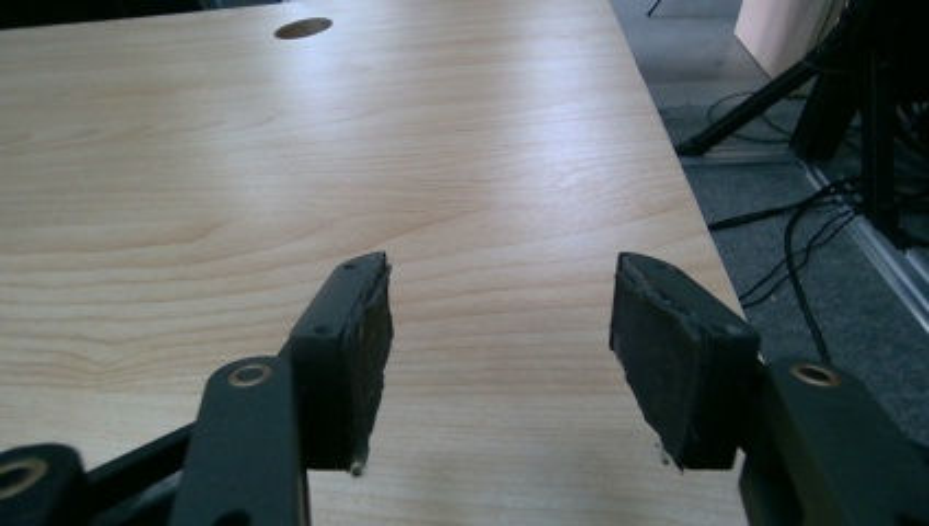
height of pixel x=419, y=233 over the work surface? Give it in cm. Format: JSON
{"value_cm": 0.0}
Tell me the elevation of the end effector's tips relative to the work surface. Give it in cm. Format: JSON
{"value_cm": 4.0}
